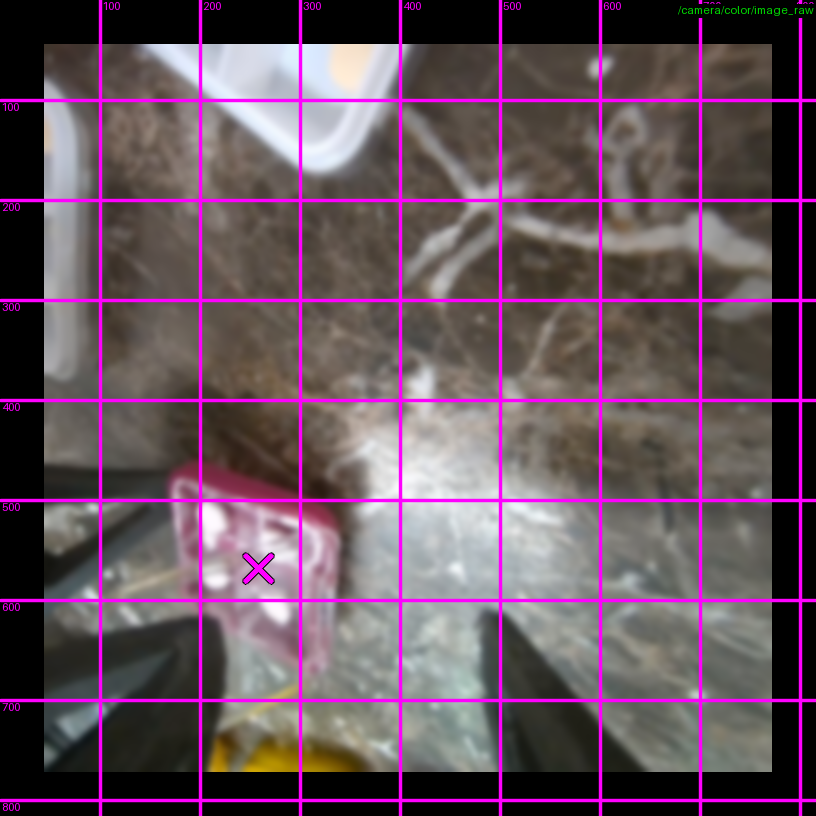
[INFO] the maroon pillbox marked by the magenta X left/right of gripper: left
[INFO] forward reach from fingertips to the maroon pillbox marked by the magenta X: 4 cm
